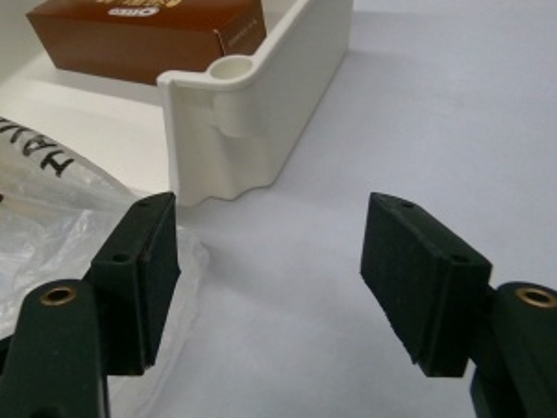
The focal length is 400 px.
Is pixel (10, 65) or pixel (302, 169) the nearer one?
pixel (302, 169)
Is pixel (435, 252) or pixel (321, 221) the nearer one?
pixel (435, 252)
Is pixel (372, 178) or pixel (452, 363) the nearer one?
pixel (452, 363)
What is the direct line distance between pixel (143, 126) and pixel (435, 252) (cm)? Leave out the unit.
22.6
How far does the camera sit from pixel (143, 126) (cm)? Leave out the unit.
25.8
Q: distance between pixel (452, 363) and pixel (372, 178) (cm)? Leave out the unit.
13.9
